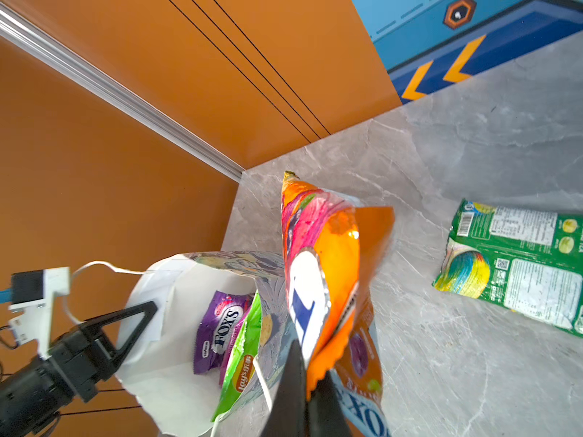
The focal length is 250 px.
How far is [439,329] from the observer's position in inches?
13.31

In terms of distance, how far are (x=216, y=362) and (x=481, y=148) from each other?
21.43 inches

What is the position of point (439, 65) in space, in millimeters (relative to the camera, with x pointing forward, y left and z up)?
(463, -295, 283)

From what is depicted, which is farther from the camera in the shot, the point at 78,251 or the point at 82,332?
the point at 78,251

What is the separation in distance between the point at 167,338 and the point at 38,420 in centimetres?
13.2

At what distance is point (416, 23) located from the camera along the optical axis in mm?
415

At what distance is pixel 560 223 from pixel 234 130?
74.6cm

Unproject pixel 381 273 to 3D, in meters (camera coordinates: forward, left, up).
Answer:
(0.425, -0.160, -0.090)

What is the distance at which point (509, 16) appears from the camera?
375mm

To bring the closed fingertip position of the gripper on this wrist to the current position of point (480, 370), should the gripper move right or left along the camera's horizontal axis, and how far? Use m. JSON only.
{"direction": "right", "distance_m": 0.229}

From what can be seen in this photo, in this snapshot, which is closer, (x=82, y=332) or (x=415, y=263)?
(x=82, y=332)

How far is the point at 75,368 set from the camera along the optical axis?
0.276m

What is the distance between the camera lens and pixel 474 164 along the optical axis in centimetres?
38.4

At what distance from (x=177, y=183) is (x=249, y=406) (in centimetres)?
61.3

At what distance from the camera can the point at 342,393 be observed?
78 mm

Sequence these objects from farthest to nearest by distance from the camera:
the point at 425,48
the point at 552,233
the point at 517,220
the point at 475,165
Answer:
the point at 425,48 → the point at 475,165 → the point at 517,220 → the point at 552,233

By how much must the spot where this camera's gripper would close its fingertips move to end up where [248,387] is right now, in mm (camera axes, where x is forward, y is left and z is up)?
(193, 55, -133)

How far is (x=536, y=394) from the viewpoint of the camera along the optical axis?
0.256m

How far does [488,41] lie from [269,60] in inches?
16.61

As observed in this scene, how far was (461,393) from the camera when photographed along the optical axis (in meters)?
0.299

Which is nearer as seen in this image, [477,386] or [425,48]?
[477,386]

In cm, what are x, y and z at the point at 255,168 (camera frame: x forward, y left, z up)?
(88.4, 12.7, 16.9)

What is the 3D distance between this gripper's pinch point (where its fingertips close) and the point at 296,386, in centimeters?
2.6

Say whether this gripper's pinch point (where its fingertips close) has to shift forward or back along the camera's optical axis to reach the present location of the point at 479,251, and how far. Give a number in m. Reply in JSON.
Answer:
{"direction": "forward", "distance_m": 0.216}

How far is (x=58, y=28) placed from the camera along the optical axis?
57.9cm

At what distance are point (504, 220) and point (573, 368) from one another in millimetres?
161

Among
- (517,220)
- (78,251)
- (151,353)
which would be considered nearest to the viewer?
(517,220)
